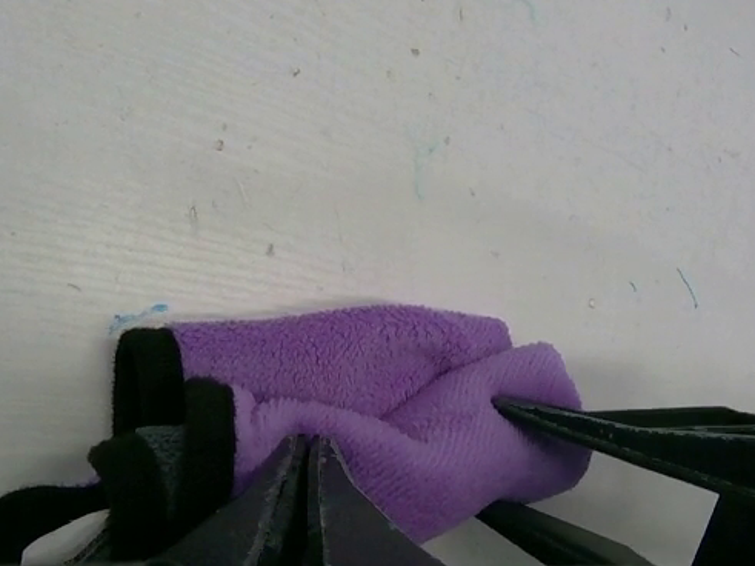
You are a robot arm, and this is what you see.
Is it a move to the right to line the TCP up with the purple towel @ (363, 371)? Yes
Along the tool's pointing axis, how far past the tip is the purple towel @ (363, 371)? 2.6 cm in the pointing direction.
